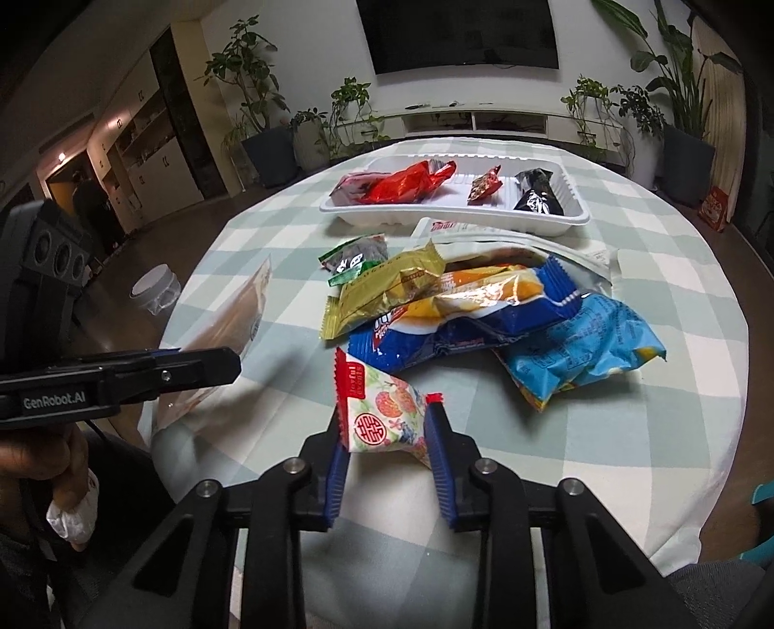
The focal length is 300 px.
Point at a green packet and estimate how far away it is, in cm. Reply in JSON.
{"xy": [342, 278], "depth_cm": 21.3}
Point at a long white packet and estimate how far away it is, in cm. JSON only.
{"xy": [232, 326], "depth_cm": 13.3}
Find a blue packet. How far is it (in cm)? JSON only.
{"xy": [493, 311], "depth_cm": 13.4}
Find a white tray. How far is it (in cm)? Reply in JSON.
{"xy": [450, 208], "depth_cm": 24.5}
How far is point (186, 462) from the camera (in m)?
0.148
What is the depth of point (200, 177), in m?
2.404
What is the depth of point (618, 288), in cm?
18.2
